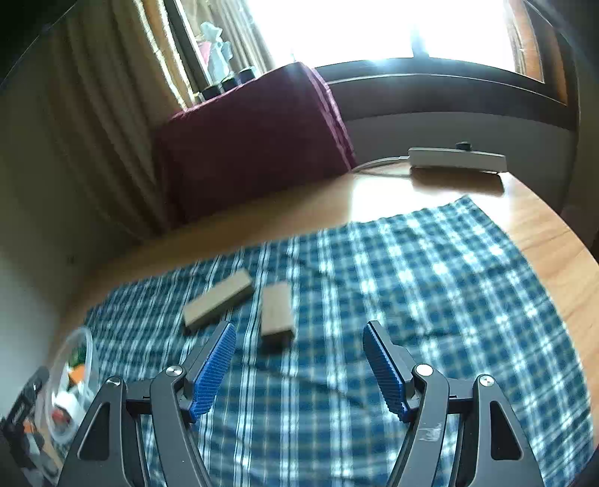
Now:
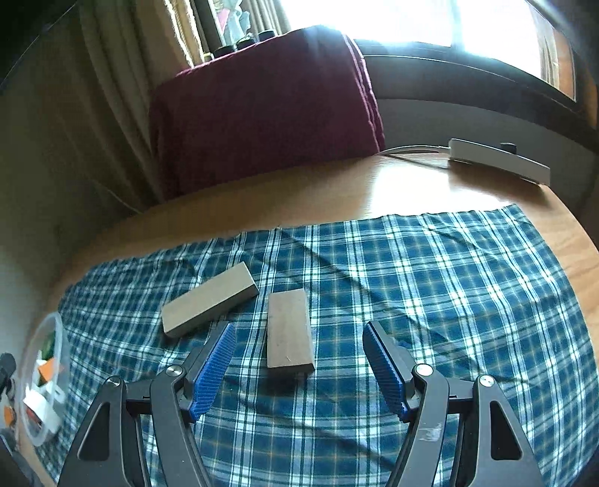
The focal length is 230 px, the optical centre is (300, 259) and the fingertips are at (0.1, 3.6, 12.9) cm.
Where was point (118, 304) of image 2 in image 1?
[142, 314]
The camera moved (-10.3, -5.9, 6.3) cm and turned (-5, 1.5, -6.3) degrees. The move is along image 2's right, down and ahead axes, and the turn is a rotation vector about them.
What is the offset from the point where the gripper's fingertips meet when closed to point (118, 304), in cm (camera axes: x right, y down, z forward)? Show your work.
Match in image 1: (142, 314)
Lens distortion: too large to triangulate
Depth ≈ 23.3 cm
Right of the camera ≈ -24.6 cm
Down from the camera ≈ 6.0 cm
From the fingertips = (right, down, depth) - fingertips = (-24.6, 6.0, 23.3) - (0.1, 3.6, 12.9) = (-24.7, 2.4, 10.4) cm
Would the fingertips close on that exact spot? no
